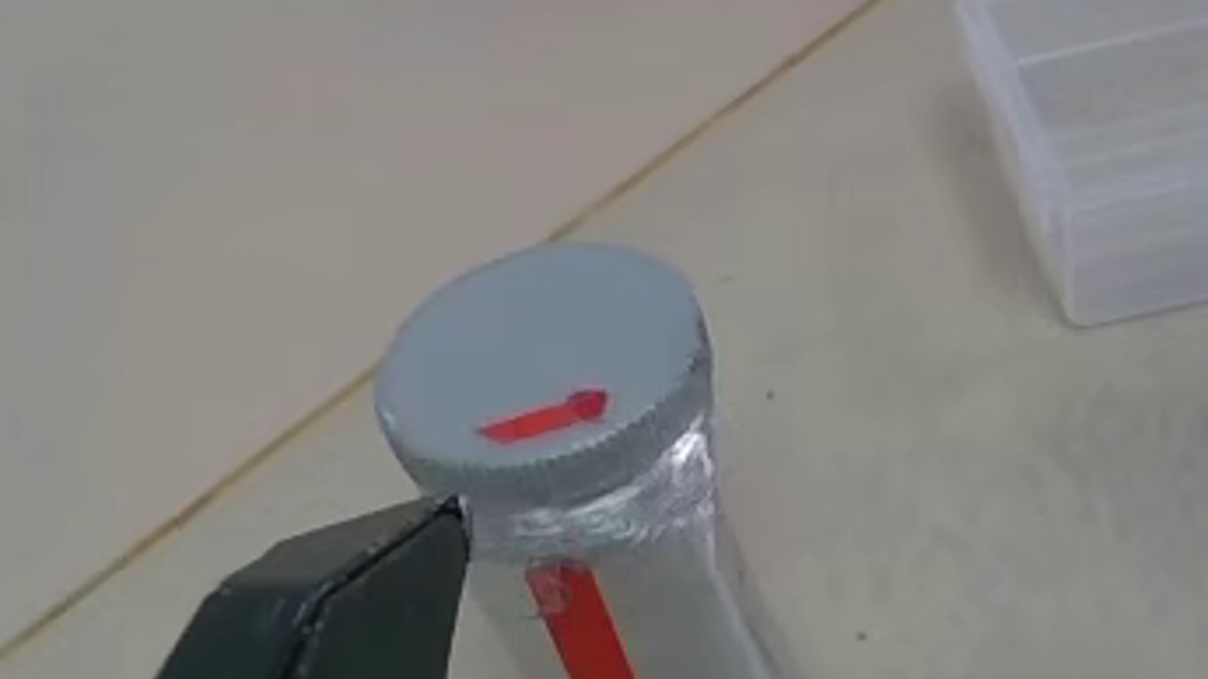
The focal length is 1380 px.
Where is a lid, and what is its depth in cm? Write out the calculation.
Pixel: (540, 379)
Edges: (386, 437), (701, 319)
Span in pixels = sqrt((701 - 386)^2 + (437 - 319)^2) = 336 px
True span ≈ 4.6 cm
Depth = focal length * true span / span in pixels = 1380 * 4.6 / 336 = 18.9 cm
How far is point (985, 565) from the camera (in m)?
0.284
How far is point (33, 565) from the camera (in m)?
0.328
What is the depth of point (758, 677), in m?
0.234
